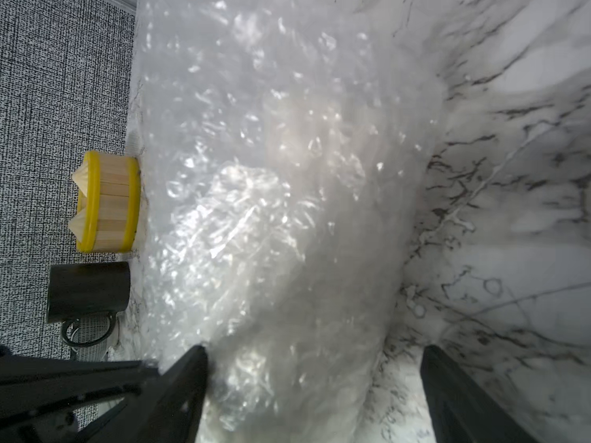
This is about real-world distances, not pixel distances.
A straight line from pixel (379, 433) to pixel (570, 2) would be 16.6 cm long.
Between pixel (60, 189) and pixel (17, 48), the distance is 24.5 cm.
Between pixel (17, 48) and pixel (587, 338), the nearer to the camera turns out to be pixel (587, 338).
The distance from the camera to pixel (4, 300) is 54.3 cm.
